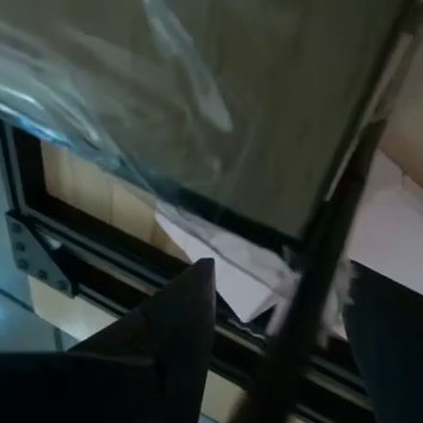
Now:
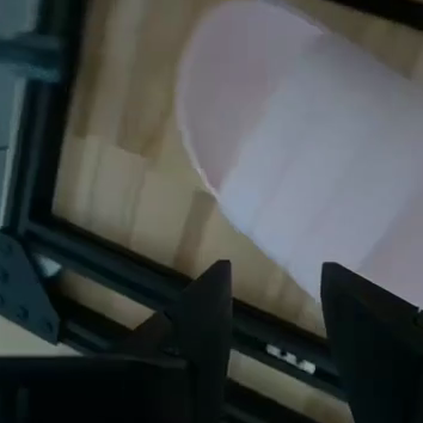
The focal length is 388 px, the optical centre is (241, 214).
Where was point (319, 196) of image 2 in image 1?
[229, 245]
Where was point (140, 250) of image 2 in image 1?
[123, 230]
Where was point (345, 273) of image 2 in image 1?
on the gripper
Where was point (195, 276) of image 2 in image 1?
[171, 254]
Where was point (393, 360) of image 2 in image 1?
on the gripper
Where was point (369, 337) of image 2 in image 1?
on the gripper
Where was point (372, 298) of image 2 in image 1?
on the gripper
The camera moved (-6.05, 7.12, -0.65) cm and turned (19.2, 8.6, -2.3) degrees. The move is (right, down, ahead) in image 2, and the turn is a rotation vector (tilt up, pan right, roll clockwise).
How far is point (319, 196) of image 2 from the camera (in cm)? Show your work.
Match in image 1: (229, 245)
Lens distortion: small
With the camera's turn undone = (229, 245) rotated by (-19.2, -8.6, 2.3) degrees = (161, 385)
Disparity in y = 385 − 196 = 189 px
Pixels from centre = 385 − 214 = 171 px
Depth = (focal length × move down − pixels from centre × move ahead) ÷ disparity = (388 × 7.12 − 171 × (-0.65)) ÷ 189 = (2762.56 − (-111.15)) ÷ 189 = 2873.71 ÷ 189 = 15.2 cm
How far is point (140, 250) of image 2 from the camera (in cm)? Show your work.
Match in image 1: (123, 230)
Lens distortion: small
With the camera's turn undone = (123, 230) rotated by (-19.2, -8.6, 2.3) degrees = (40, 366)
Disparity in y = 366 − 250 = 116 px
Pixels from centre = 366 − 214 = 152 px
Depth = (focal length × move down − pixels from centre × move ahead) ÷ disparity = (388 × 7.12 − 152 × (-0.65)) ÷ 116 = (2762.56 − (-98.8)) ÷ 116 = 2861.36 ÷ 116 = 24.7 cm
